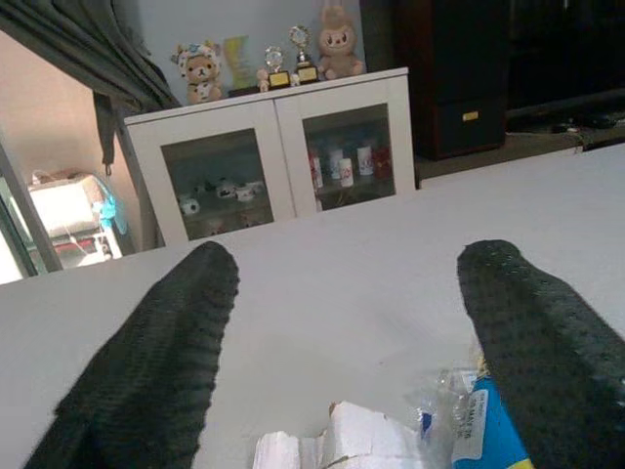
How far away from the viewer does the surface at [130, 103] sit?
1.113 metres
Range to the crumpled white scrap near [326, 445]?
0.219 metres
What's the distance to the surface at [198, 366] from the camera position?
0.073 metres
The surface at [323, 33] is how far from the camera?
1.154 metres
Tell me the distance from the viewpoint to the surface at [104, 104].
1.122 metres
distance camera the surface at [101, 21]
1.004 metres
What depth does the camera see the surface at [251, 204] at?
1.042 metres
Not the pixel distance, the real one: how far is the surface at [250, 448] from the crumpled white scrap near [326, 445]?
0.049 metres
